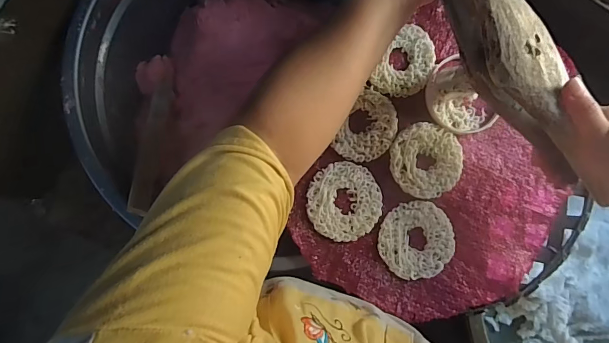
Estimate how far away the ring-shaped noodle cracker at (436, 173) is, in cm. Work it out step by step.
Edges: (426, 122), (426, 199)
Physical size ≈ 8.4 cm
Size in pixels = 199 − 122 = 77 px
Focal length ≈ 400 px
Distance from the camera = focal length × physical size ÷ size in pixels = 400 × 8.4 ÷ 77 = 43.6 cm
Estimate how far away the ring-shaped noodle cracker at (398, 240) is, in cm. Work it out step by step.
Edges: (414, 200), (414, 280)
Physical size ≈ 8.5 cm
Size in pixels = 280 − 200 = 80 px
Distance from the camera = focal length × physical size ÷ size in pixels = 400 × 8.5 ÷ 80 = 42.5 cm
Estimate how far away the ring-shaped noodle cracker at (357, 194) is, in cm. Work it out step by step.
Edges: (344, 161), (344, 242)
Physical size ≈ 8.5 cm
Size in pixels = 242 − 161 = 81 px
Distance from the camera = focal length × physical size ÷ size in pixels = 400 × 8.5 ÷ 81 = 42.0 cm
